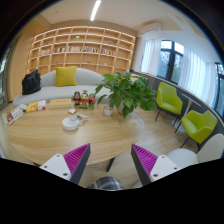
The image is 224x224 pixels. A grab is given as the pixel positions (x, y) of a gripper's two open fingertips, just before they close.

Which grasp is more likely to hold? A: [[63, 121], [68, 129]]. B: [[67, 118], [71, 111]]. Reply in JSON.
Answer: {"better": "B", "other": "finger_hits_object"}

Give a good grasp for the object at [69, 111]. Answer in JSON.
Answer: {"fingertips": [[67, 114], [77, 117]]}

